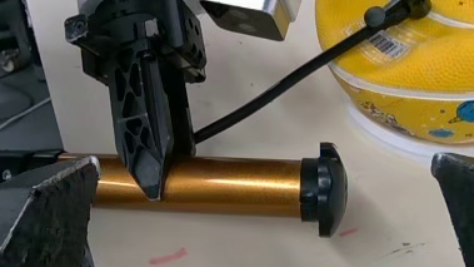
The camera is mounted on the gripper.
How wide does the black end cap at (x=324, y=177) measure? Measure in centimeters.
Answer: Roughly 2.3 centimeters.
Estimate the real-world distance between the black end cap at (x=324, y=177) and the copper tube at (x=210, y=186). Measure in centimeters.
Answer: Roughly 5.4 centimeters.
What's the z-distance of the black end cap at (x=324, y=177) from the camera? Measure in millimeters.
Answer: Roughly 228 millimeters.
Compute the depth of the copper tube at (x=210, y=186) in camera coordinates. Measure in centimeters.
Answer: Roughly 23.5 centimeters.
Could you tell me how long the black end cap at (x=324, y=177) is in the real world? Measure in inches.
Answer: Roughly 1.8 inches.
